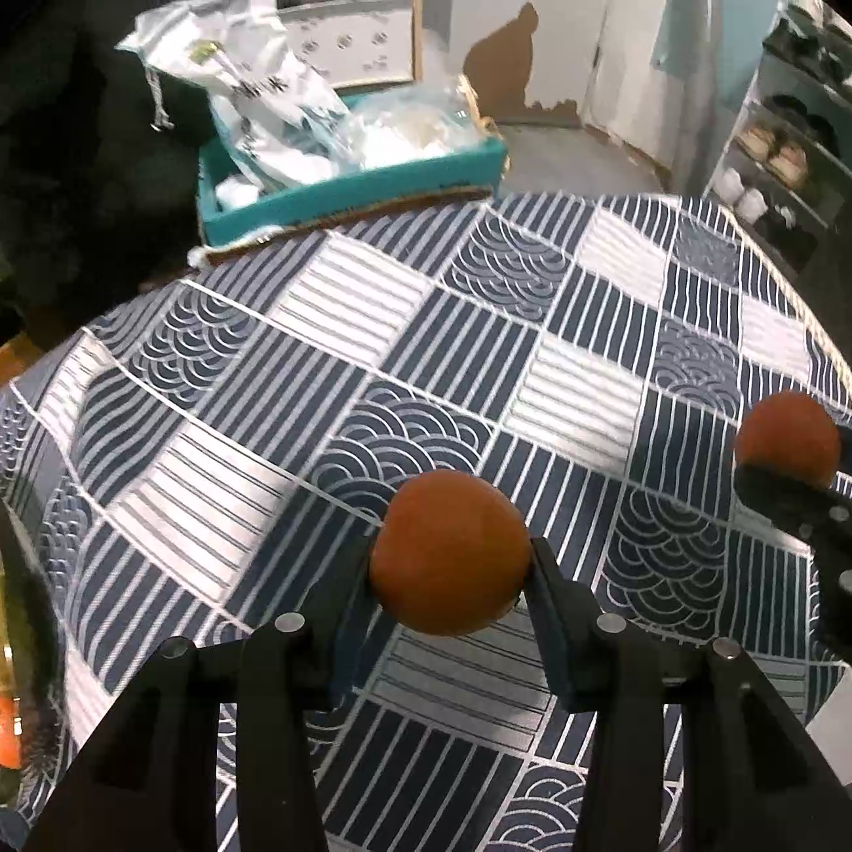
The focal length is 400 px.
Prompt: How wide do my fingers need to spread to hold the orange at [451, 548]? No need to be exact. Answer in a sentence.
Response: My estimate is 4 centimetres.

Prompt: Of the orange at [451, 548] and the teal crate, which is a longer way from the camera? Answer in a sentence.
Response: The teal crate is deeper.

